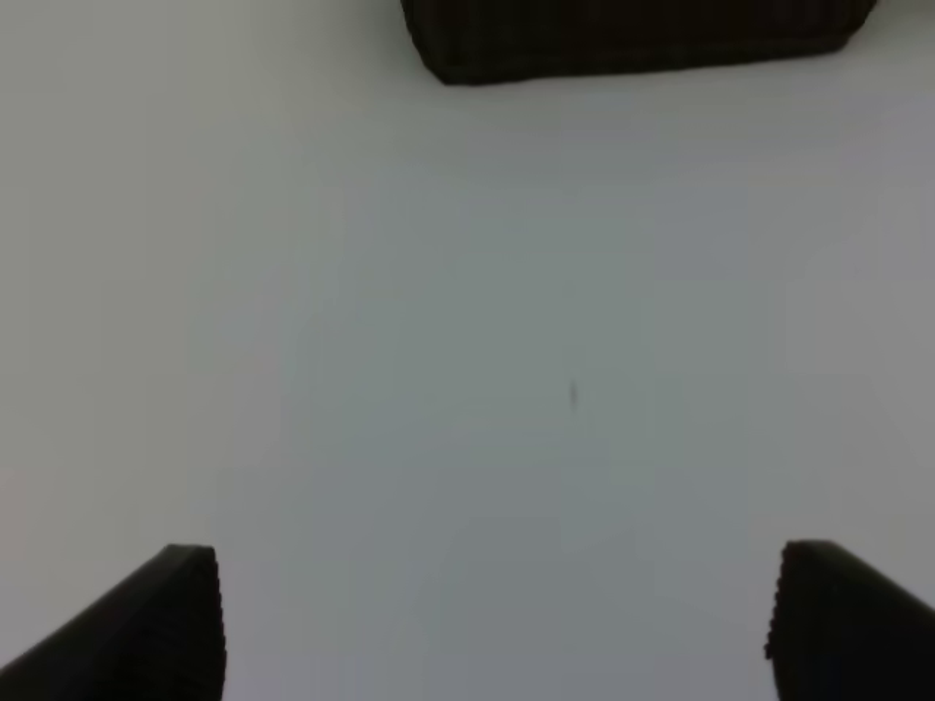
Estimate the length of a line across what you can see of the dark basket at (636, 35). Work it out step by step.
Real span ≈ 22.3 cm
Edge pixels: (414, 43), (846, 43)
Span in the image = 846 - 414 = 432 px
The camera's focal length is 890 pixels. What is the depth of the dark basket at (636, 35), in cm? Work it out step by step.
Distance from the camera = focal length × real span / span in the image = 890 × 22.3 / 432 = 45.9 cm
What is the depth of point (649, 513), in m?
0.343
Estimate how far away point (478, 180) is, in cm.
43.3
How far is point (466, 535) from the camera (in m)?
0.339
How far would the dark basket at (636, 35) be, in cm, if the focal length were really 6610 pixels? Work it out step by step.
Distance from the camera = focal length × real span / span in the image = 6610 × 22.3 / 432 = 341.2 cm
